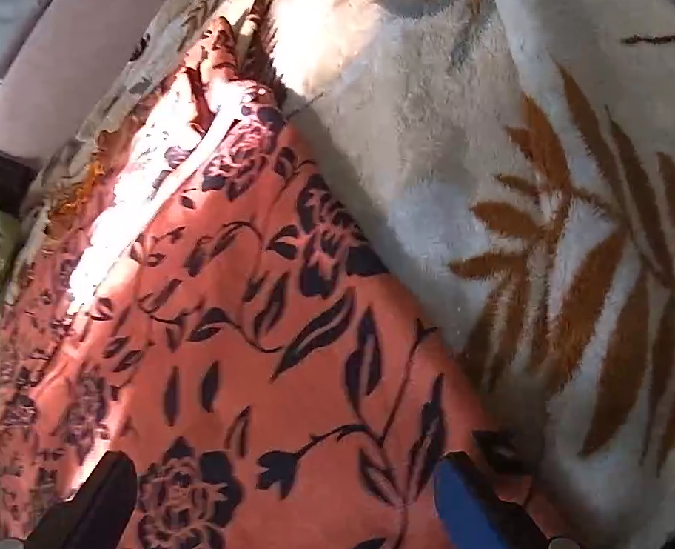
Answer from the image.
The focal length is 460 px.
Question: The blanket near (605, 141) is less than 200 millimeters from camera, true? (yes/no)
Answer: Yes

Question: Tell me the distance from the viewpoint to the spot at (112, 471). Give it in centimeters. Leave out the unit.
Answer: 8.9

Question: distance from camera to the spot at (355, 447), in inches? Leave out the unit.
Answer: 5.7

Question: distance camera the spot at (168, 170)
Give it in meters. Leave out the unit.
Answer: 0.306

